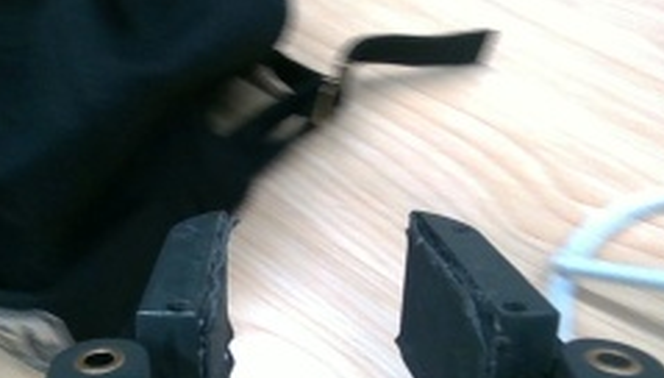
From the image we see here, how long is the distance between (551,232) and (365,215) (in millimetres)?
62

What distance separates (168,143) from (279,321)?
67 mm

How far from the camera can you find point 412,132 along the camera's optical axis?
0.803 ft

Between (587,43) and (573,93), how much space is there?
3.7 cm

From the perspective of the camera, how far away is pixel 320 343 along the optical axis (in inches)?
7.10

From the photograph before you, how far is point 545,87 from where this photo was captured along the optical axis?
0.27 m

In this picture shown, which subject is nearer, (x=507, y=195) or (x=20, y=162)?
(x=20, y=162)

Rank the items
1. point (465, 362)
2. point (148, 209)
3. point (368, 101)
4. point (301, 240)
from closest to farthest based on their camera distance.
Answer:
point (465, 362), point (148, 209), point (301, 240), point (368, 101)

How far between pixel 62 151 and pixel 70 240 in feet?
0.09

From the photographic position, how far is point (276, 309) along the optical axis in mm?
188

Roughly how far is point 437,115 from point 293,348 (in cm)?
11.9

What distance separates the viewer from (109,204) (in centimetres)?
17.9

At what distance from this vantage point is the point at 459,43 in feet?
0.90

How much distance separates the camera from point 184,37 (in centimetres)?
18.9

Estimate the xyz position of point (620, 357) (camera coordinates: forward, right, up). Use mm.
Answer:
(72, 33, -20)

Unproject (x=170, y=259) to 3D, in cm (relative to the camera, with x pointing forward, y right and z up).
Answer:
(8.4, -2.3, -1.0)

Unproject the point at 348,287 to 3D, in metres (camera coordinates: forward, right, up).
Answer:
(0.194, 0.005, -0.032)

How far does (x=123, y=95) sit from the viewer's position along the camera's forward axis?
0.546 feet

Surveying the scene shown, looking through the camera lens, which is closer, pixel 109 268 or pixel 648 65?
pixel 109 268

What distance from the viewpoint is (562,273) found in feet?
0.64

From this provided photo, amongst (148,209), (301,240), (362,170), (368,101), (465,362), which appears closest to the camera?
(465,362)

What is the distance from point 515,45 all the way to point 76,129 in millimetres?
201

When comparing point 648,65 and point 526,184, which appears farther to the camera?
point 648,65
